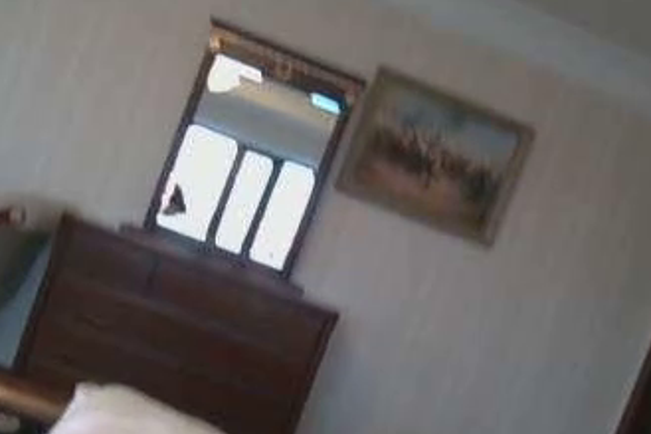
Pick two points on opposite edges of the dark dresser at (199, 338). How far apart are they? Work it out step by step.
Actual span ≈ 113.8 cm
Endpoints: (40, 292), (315, 373)
Apparent span = √((315 - 40)² + (373 - 292)²) = 287 px
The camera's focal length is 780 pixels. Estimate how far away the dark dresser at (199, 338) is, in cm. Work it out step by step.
Depth = focal length × actual span / apparent span = 780 × 113.8 / 287 = 309.3 cm
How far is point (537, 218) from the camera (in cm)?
378.1
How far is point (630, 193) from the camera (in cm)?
383.1
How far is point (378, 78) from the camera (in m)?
3.62
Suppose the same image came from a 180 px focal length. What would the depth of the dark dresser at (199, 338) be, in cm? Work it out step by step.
Depth = focal length × actual span / apparent span = 180 × 113.8 / 287 = 71.4 cm
